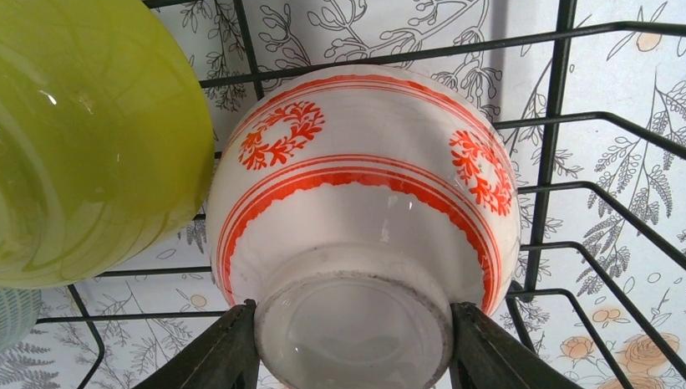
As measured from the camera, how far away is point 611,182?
154 mm

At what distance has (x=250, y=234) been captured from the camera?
0.312ft

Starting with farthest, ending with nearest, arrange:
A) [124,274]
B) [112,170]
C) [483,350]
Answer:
[124,274]
[112,170]
[483,350]

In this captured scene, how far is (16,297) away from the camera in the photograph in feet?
0.53

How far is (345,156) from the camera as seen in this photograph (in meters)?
0.09

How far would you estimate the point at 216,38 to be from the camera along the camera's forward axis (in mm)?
138

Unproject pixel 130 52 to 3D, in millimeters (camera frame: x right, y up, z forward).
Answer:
(-59, 40, 100)

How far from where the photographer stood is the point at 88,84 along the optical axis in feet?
0.30

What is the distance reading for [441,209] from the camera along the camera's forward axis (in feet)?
0.29

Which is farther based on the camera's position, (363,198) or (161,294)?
(161,294)

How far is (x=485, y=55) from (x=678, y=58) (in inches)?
2.70

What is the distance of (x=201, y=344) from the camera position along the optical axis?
0.07 m

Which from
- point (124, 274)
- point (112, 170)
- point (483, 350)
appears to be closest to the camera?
point (483, 350)

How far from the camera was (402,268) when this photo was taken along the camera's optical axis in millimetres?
82

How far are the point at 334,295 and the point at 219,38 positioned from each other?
109mm

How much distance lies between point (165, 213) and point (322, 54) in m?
0.08

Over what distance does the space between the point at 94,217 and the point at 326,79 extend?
78 millimetres

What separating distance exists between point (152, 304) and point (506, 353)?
0.21 m

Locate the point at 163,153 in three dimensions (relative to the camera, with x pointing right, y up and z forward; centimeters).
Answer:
(-5.5, 1.3, 11.1)

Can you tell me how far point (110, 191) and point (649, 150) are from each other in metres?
0.20

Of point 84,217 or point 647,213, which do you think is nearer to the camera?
point 84,217

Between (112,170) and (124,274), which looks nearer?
(112,170)

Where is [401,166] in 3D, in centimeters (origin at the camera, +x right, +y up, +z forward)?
(1.4, 0.7, 8.9)
